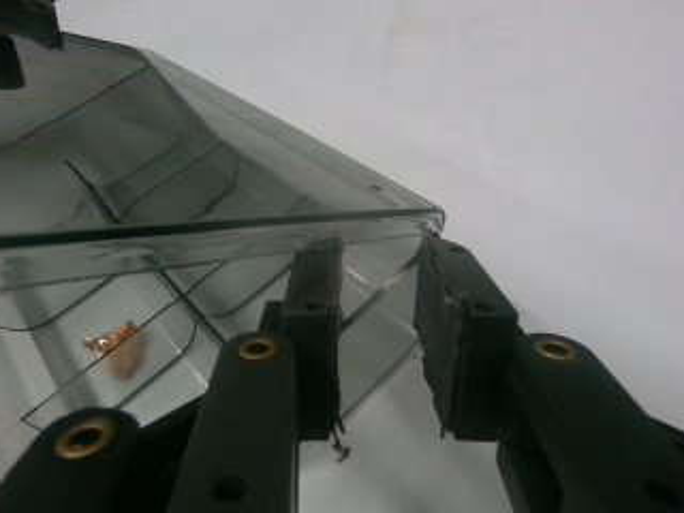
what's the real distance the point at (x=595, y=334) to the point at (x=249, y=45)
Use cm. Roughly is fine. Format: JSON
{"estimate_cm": 28}
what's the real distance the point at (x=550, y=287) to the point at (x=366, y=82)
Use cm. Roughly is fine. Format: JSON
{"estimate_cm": 16}
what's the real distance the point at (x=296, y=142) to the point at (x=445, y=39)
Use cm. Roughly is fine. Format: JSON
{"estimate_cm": 12}
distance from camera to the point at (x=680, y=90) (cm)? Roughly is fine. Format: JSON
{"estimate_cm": 22}
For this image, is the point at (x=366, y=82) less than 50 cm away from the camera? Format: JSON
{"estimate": true}
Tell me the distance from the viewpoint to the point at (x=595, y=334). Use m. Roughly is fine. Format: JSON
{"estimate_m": 0.15}
